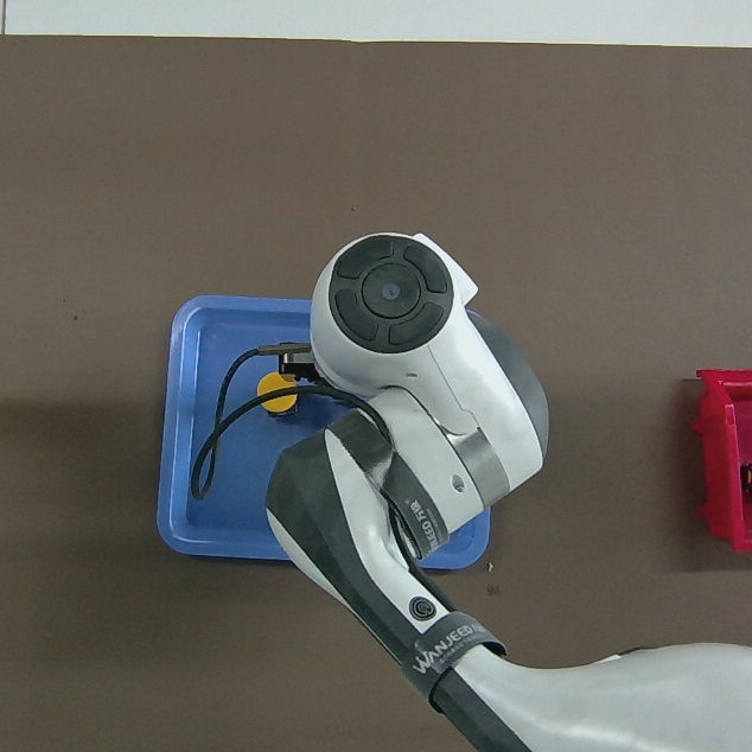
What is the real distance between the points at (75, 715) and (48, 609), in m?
0.11
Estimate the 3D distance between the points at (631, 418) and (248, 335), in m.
0.41
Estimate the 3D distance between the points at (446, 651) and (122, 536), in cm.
51.7
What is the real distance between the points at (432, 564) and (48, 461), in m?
0.41
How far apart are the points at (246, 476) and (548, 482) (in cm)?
31.5
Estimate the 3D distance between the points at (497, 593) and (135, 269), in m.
0.51
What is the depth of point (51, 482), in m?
0.85
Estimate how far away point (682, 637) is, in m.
0.83
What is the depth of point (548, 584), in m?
0.84
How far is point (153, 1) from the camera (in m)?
0.91
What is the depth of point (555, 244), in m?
0.88
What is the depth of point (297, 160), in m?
0.88
